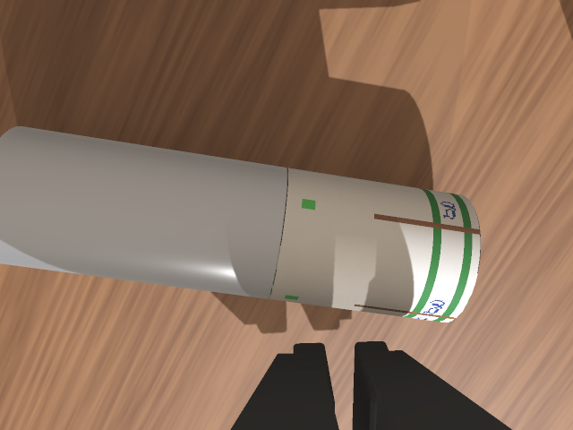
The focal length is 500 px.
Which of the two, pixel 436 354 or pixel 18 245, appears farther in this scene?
pixel 436 354

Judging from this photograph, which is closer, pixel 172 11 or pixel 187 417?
pixel 172 11

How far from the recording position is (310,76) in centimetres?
8.4

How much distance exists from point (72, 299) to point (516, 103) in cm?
8.7

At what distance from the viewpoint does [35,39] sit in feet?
0.264

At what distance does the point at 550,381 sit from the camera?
0.337ft

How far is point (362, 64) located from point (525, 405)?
7.7cm

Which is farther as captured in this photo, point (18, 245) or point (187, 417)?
point (187, 417)

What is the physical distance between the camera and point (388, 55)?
84mm

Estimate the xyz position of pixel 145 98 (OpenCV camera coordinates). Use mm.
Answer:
(-23, -19, 84)

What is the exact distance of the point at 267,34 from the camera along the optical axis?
8.2 cm

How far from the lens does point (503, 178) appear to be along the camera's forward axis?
0.090 metres

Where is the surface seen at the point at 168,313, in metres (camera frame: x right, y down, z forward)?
(-0.022, 0.019, 0.095)

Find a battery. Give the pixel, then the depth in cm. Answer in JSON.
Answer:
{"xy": [234, 227], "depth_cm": 6.9}

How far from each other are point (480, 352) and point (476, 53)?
0.187 ft

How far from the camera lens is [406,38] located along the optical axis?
0.083 meters

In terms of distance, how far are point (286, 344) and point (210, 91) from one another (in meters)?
0.049

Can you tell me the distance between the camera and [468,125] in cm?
8.8
